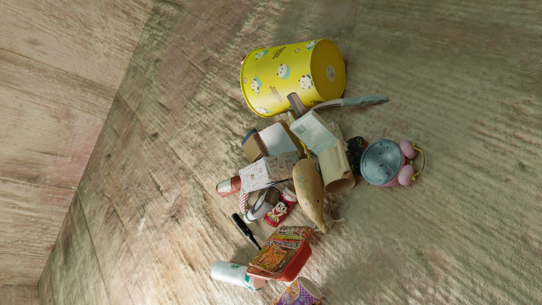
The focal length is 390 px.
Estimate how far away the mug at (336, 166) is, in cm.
105.0
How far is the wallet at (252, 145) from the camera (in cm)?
141.0
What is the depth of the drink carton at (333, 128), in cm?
115.7
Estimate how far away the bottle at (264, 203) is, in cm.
123.3
